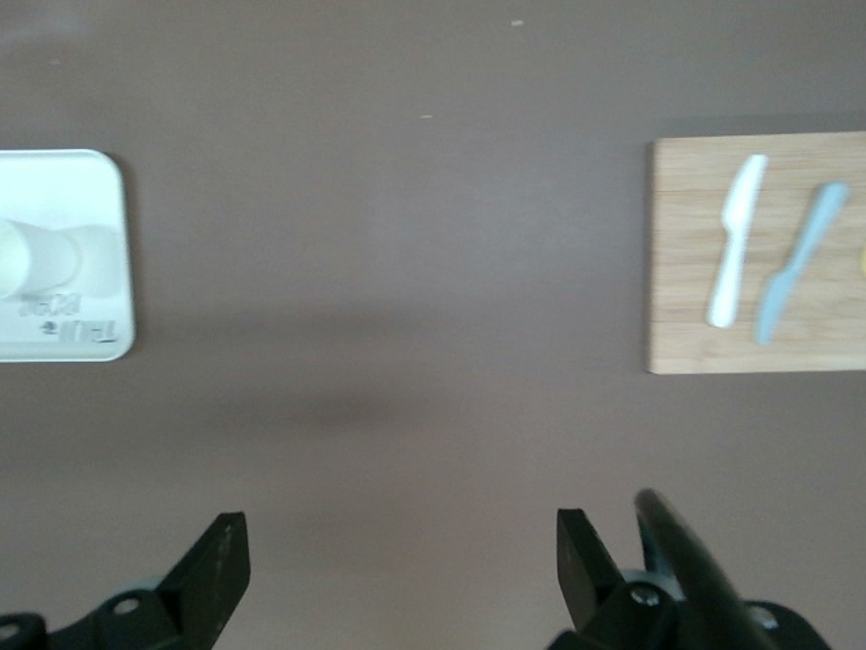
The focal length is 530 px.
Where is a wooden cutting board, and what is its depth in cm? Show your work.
Pixel: (819, 335)
Edges: (757, 136), (757, 371)
Size in pixels = 371 - 136 = 235 px
Actual size ≈ 23.7 cm
Depth = focal length * actual size / size in pixels = 530 * 23.7 / 235 = 53.5 cm
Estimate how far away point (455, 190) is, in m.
0.54
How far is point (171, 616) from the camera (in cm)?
10.8
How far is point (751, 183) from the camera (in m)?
0.52
